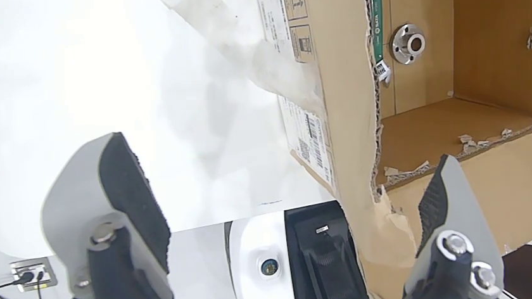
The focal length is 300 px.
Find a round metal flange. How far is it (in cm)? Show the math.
Pixel: (408, 44)
Edges: (394, 56), (419, 31)
Size in the image = √((419 − 394)² + (56 − 31)²) = 35 px
True size ≈ 5.0 cm
Depth = focal length × true size ÷ size in the image = 300 × 5.0 ÷ 35 = 42.9 cm
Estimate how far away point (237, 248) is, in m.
0.840
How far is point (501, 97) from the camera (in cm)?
42.4
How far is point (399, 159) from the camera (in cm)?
34.7
